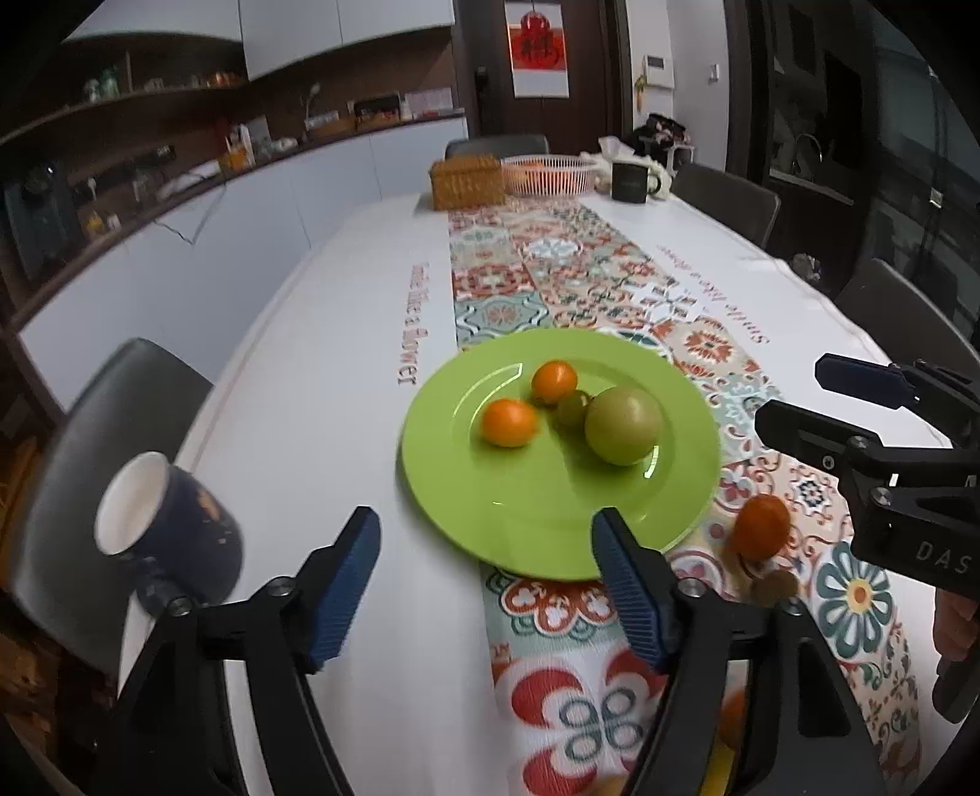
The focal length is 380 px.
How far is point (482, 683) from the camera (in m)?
0.157
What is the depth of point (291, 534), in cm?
22.7
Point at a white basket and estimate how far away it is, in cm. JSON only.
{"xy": [528, 175], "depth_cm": 73.7}
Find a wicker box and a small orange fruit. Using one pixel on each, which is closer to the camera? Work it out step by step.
Wicker box: pixel (467, 180), depth ≈ 68.9 cm
Small orange fruit: pixel (508, 424), depth ≈ 24.4 cm
Compare the depths: 24.4 < 68.9
Closer: small orange fruit
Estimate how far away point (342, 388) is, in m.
0.331
